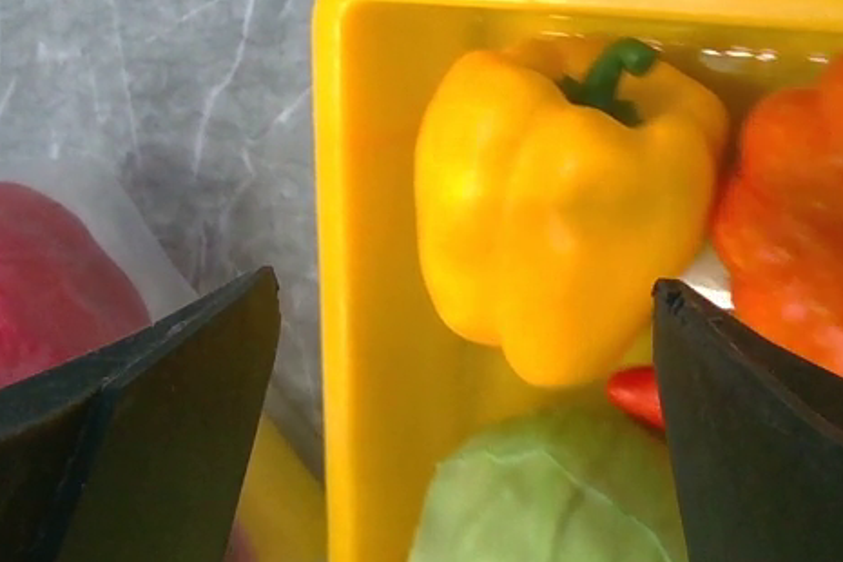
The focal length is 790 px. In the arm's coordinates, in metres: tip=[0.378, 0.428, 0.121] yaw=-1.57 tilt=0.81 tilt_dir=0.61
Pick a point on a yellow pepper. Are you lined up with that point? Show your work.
Yellow pepper: pixel (570, 151)
Where the gripper would land if lowered vertically: (547, 243)
Gap right in the image ≈ 0.006 m
Gap up in the image ≈ 0.022 m
Image right, in the arm's axes = (cos(yaw), sin(yaw)) = (cos(-1.57), sin(-1.57)) = (0.001, -1.000)
Image up, in the arm's axes = (-sin(yaw), cos(yaw)) = (1.000, 0.001)
Move = gap right × image right + gap up × image up = 0.006 × (0.001, -1.000) + 0.022 × (1.000, 0.001) = (0.022, -0.006) m
Goal = tip + move = (0.378, 0.428) + (0.022, -0.006) = (0.400, 0.422) m
Distance to move = √(0.022² + (-0.006)²) = 0.023 m
Lined up (within 0.02 m)? 0.023 ≥ 0.02, so no
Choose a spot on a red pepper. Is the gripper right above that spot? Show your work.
Red pepper: pixel (15, 296)
Where the gripper would land if lowered vertically: (547, 243)
Gap right in the image ≈ -0.183 m
Gap up in the image ≈ -0.040 m
Image right, in the arm's axes = (cos(yaw), sin(yaw)) = (cos(-1.57), sin(-1.57)) = (0.001, -1.000)
Image up, in the arm's axes = (-sin(yaw), cos(yaw)) = (1.000, 0.001)
Move = gap right × image right + gap up × image up = -0.183 × (0.001, -1.000) + (-0.040) × (1.000, 0.001) = (-0.040, 0.183) m
Goal = tip + move = (0.378, 0.428) + (-0.040, 0.183) = (0.338, 0.611) m
Distance to move = √((-0.040)² + 0.183²) = 0.187 m
Lined up (within 0.02 m)? 0.187 ≥ 0.02, so no
